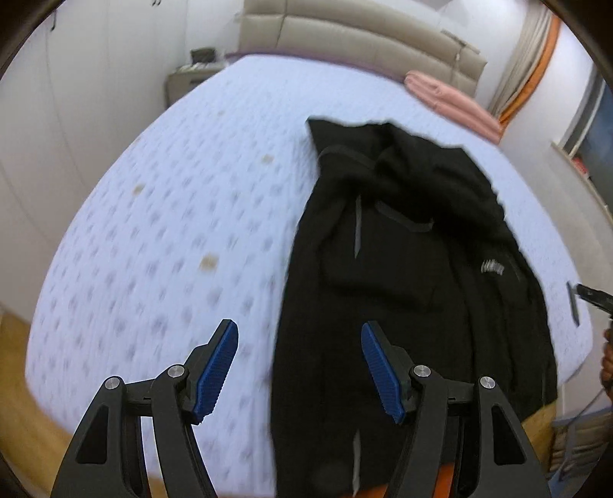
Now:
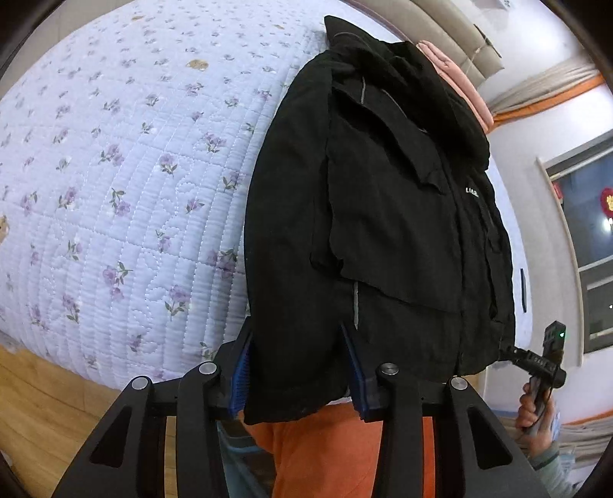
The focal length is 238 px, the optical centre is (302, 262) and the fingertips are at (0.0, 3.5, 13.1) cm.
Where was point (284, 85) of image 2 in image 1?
[285, 263]
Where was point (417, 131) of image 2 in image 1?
[419, 239]
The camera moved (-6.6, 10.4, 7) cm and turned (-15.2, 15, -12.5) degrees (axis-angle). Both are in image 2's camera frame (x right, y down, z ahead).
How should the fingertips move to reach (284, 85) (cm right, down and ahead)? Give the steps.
In image 1: (285, 263)
Lens distortion: too large to triangulate
Depth ≈ 18.9 cm
Right of the camera ≈ -1.9 cm
Down from the camera ≈ -17.7 cm
Offset = (right, down, depth) − fingertips = (-1.9, -17.7, 18.9) − (0.0, 3.5, 13.1) = (-1.9, -21.2, 5.8) cm
Between the fingers? no
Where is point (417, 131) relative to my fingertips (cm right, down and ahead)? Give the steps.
In image 1: (419, 239)
Lens distortion: too large to triangulate
Depth ≈ 23.5 cm
Right of the camera ≈ 14.1 cm
Down from the camera ≈ -16.1 cm
Offset = (right, down, depth) − fingertips = (14.1, -16.1, 23.5) − (0.0, 3.5, 13.1) = (14.1, -19.6, 10.4) cm
Between the fingers? no
